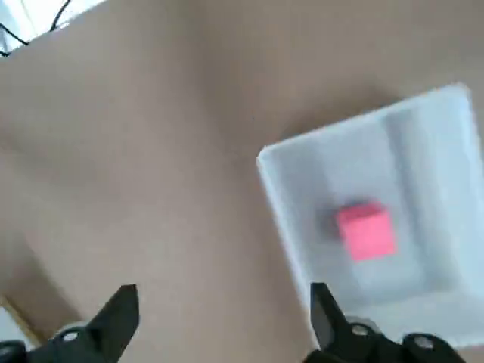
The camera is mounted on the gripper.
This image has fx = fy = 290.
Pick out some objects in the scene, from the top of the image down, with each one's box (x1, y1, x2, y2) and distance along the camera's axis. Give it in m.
- white plastic tray: [257, 85, 484, 347], 0.430 m
- pink cube: [337, 202, 396, 261], 0.402 m

